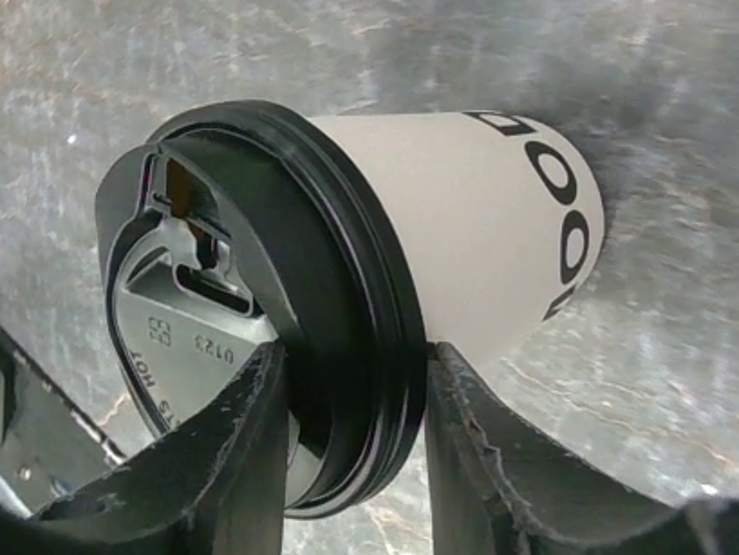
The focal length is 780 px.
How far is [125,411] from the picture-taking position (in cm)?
43.1

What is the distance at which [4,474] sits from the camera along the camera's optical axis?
55.4 cm

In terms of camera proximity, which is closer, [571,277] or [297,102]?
[571,277]

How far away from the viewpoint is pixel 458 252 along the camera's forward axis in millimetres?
156

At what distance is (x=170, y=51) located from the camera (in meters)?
0.335

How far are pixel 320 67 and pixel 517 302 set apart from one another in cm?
14.4

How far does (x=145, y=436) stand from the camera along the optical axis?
0.425 meters

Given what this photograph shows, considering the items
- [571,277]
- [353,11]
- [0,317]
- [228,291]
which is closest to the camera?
[228,291]

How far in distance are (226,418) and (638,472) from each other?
0.173 m

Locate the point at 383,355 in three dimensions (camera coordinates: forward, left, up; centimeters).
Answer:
(13.8, -0.3, -1.4)

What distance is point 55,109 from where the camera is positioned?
407 mm

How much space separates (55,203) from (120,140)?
0.080 meters

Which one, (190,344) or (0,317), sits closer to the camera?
(190,344)

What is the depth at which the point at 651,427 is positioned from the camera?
9.07 inches

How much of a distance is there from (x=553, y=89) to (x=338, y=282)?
0.122 metres

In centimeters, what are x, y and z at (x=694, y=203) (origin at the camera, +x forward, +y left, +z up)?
(20.8, -8.7, 2.0)

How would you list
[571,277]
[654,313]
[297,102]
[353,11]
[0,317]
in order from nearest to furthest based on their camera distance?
[571,277] < [654,313] < [353,11] < [297,102] < [0,317]

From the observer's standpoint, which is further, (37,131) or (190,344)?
(37,131)

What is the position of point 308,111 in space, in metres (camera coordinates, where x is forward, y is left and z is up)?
(0.292, 0.023, 0.062)

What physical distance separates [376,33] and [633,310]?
0.405 ft

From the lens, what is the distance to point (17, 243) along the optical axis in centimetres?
47.1

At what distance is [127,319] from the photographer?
172 mm

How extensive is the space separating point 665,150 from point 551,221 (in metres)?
0.049
